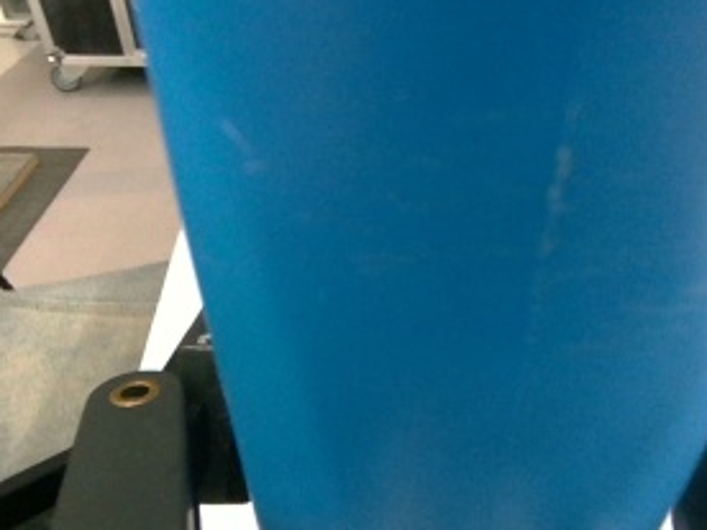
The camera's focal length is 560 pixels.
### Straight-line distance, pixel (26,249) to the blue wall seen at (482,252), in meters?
1.519 m

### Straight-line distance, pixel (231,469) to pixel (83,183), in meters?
1.676 m

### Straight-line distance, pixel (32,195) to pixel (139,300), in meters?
1.351 m

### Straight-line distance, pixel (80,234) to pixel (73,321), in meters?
1.139 m

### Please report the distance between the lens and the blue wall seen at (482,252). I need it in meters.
0.041 m

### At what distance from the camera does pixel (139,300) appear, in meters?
0.385 m

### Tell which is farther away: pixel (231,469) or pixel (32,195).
pixel (32,195)

